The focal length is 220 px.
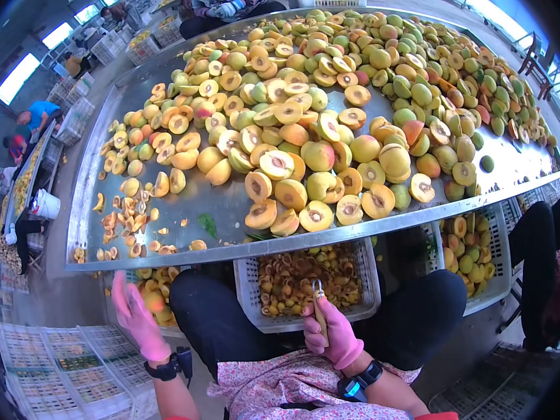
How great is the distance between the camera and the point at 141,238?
502mm

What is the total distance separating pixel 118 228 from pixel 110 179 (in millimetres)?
215

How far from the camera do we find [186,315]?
40.8 centimetres

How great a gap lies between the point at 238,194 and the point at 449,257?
25.93 inches

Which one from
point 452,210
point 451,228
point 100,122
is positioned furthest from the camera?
point 100,122

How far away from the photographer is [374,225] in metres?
0.361

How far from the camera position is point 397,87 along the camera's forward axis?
0.448 m

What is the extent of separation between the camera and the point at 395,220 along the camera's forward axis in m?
0.358

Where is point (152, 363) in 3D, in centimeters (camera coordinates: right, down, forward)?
(-22.8, 27.9, 26.6)

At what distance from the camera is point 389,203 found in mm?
384

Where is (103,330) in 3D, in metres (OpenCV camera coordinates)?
(-0.938, 0.642, 0.720)

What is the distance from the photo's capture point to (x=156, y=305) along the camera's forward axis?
1.488 feet

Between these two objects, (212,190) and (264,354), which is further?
(212,190)

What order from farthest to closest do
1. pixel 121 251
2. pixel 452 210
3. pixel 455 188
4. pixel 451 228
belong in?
pixel 451 228
pixel 121 251
pixel 455 188
pixel 452 210

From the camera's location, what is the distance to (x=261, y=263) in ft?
2.364

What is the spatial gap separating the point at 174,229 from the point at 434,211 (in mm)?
588

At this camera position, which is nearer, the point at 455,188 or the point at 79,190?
the point at 455,188

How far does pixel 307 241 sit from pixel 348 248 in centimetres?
35.0

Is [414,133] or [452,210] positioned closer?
[452,210]

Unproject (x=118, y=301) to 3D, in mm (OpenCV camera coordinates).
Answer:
(-295, 167, 288)

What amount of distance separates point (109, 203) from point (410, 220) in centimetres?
87.0

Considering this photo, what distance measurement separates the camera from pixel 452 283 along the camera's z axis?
27.2cm

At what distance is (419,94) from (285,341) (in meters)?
0.727
